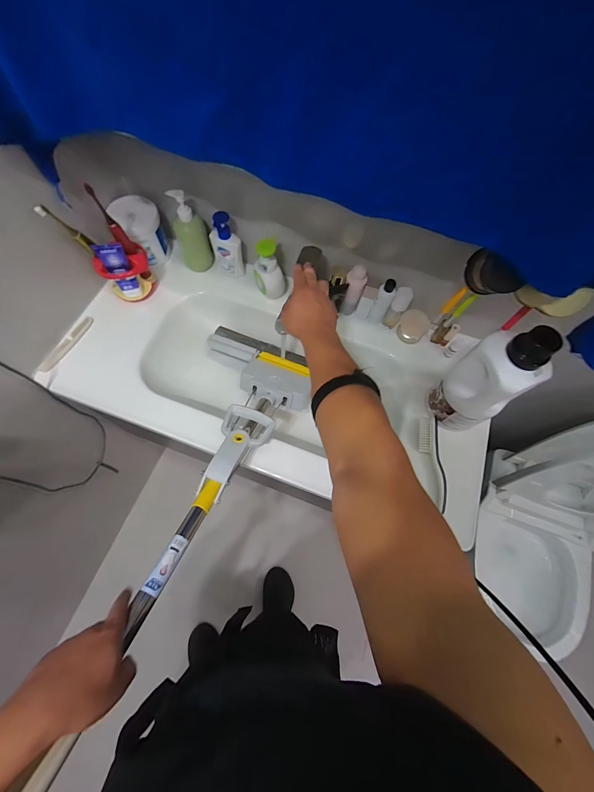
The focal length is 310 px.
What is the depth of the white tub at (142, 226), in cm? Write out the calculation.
Opposite edges: (116, 198), (166, 260)
Actual size: about 20.1 cm
Size in pixels = sqrt((166 - 116)^2 + (260 - 198)^2) = 80 px
Distance from the camera = focal length * actual size / size in pixels = 310 * 20.1 / 80 = 77.9 cm
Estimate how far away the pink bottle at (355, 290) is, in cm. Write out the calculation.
Opposite edges: (358, 264), (348, 315)
Actual size: about 12.3 cm
Size in pixels = sqrt((358 - 348)^2 + (315 - 264)^2) = 52 px
Distance from the camera = focal length * actual size / size in pixels = 310 * 12.3 / 52 = 73.3 cm
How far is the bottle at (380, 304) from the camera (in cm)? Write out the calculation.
Opposite edges: (392, 279), (372, 323)
Actual size: about 11.6 cm
Size in pixels = sqrt((392 - 372)^2 + (323 - 279)^2) = 48 px
Distance from the camera = focal length * actual size / size in pixels = 310 * 11.6 / 48 = 74.9 cm
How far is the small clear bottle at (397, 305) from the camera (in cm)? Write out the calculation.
Opposite edges: (408, 287), (388, 328)
Actual size: about 10.9 cm
Size in pixels = sqrt((408 - 388)^2 + (328 - 287)^2) = 46 px
Distance from the camera = focal length * actual size / size in pixels = 310 * 10.9 / 46 = 73.5 cm
